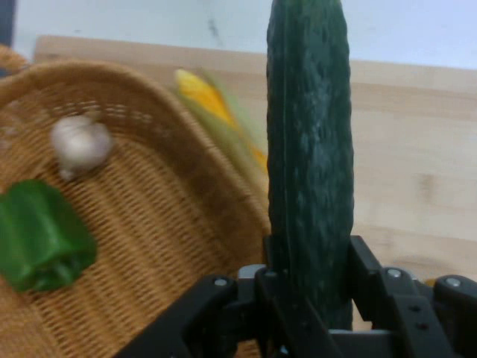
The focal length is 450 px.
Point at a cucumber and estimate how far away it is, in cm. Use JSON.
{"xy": [308, 115], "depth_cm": 15.4}
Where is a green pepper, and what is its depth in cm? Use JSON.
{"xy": [48, 246], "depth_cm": 33.7}
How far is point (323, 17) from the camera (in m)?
0.155
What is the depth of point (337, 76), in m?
0.156
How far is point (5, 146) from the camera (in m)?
0.400
